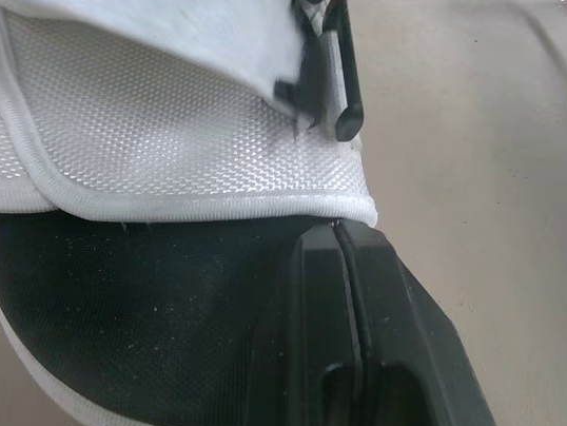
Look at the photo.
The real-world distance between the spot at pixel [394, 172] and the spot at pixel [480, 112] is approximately five centimetres.
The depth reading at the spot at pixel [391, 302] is six centimetres.
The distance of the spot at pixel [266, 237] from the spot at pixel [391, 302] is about four centimetres.
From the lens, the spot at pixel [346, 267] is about seven centimetres away.
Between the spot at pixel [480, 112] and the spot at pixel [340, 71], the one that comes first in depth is the spot at pixel [340, 71].
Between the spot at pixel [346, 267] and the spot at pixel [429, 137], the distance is ten centimetres.
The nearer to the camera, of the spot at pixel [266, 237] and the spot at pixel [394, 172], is the spot at pixel [266, 237].
